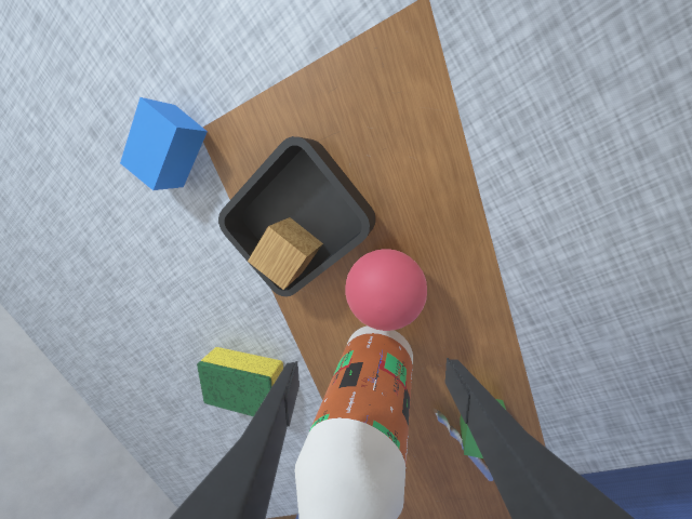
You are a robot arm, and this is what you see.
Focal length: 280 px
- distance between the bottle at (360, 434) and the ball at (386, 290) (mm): 92
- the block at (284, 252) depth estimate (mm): 237
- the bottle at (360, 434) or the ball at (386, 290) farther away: ball
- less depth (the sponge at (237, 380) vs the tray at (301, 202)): tray
